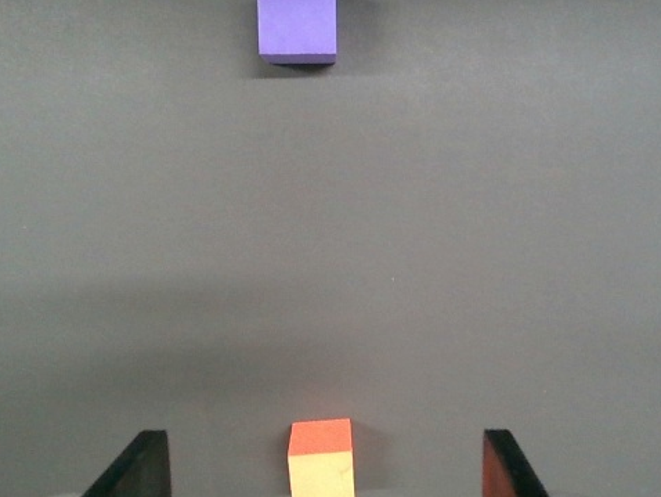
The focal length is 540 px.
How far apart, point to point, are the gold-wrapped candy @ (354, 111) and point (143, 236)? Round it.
There isn't a gold-wrapped candy in this view.
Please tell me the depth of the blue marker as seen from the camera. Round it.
I don't see a blue marker.
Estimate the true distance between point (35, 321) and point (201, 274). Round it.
0.17 meters
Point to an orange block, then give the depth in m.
(322, 465), 0.51 meters
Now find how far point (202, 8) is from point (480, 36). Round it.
0.25 meters
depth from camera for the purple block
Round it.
0.43 meters
